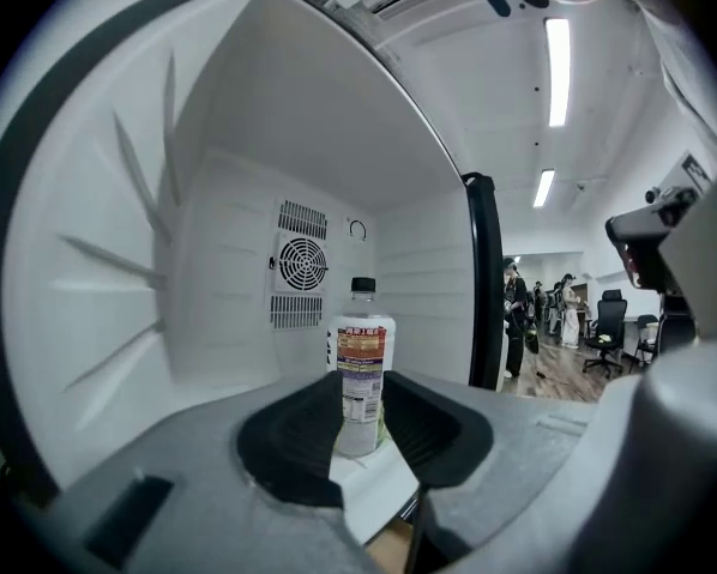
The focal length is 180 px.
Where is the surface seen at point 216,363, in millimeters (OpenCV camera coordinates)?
(-181, 98, 188)

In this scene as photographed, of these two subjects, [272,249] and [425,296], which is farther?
[425,296]

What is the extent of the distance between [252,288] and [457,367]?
1.104ft

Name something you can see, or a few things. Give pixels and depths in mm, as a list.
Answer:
- bottle (362, 366): 180 mm

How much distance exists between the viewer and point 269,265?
0.24 meters

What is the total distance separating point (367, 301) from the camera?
22.0 cm

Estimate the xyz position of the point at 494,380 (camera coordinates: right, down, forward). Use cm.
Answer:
(22.9, 16.0, 24.3)

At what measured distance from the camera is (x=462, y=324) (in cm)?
26.6

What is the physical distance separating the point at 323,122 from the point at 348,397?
11.97 inches

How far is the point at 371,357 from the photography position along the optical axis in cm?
18.2

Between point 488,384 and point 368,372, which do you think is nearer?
point 368,372

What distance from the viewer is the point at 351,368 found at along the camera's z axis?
18.0cm

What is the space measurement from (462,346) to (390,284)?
0.18m

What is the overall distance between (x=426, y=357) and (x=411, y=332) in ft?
0.17

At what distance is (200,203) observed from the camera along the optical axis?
169 millimetres

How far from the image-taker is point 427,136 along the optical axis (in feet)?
0.56

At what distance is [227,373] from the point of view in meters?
0.20

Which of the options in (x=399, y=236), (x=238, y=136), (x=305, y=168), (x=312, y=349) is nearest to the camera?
(x=238, y=136)
